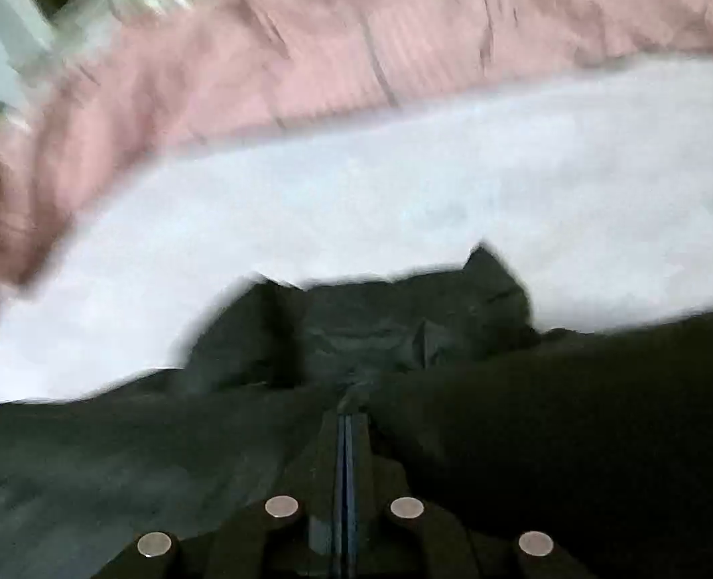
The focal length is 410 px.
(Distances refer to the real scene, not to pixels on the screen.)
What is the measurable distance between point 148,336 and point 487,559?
286 mm

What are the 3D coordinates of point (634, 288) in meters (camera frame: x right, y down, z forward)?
(0.151, -0.003, 0.187)

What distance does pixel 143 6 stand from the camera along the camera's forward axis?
2.584 feet

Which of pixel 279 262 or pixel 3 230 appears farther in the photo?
pixel 3 230

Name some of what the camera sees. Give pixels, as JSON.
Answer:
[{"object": "jacket", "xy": [581, 422]}]

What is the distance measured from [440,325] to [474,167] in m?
0.158

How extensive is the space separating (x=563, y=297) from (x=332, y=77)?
0.302 meters

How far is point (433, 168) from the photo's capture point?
29.2cm

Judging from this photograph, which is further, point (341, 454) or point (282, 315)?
point (282, 315)

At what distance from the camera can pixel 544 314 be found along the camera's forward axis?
7.81 inches

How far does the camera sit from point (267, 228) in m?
0.314

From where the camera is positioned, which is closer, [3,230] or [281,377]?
[281,377]

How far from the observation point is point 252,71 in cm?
41.7

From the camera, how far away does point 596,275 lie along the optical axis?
7.88 inches

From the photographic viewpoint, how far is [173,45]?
0.460 meters

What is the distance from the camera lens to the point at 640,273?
190mm

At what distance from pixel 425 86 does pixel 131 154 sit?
404 mm

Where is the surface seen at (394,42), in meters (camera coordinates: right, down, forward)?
(0.038, -0.240, 0.347)
